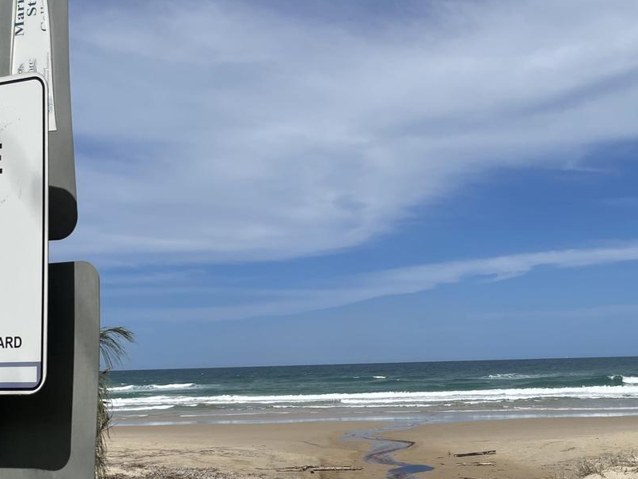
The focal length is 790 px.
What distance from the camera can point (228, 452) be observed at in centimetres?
2016

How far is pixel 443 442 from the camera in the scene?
21443mm

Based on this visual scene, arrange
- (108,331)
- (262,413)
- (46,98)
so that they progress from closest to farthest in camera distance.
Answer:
1. (46,98)
2. (108,331)
3. (262,413)

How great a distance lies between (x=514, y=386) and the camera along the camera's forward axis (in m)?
51.5

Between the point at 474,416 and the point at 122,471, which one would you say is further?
the point at 474,416

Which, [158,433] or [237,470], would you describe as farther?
[158,433]

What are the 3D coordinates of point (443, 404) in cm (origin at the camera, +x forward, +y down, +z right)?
(3756, 795, 600)

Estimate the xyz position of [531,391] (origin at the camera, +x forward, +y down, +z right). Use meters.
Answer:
(45.99, 9.02, 12.64)

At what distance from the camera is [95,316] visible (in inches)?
64.5

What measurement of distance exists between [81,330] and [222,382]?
73479 millimetres

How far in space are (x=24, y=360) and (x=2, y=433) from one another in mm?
202

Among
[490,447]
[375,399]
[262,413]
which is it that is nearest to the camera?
[490,447]

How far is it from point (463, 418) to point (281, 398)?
20064 mm

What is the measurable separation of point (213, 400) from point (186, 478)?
32484mm

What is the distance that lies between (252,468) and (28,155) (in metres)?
16.5

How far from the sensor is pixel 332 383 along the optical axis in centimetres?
6201

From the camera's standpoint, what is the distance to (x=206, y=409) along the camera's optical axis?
40.6m

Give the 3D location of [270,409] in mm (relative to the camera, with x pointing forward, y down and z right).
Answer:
(38943, 8308, -2309)

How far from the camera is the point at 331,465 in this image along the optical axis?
17.7 meters

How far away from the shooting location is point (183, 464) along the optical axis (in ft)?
56.8

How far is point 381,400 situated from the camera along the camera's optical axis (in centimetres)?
4307

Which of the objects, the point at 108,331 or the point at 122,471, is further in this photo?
the point at 122,471

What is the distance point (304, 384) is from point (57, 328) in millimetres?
60631
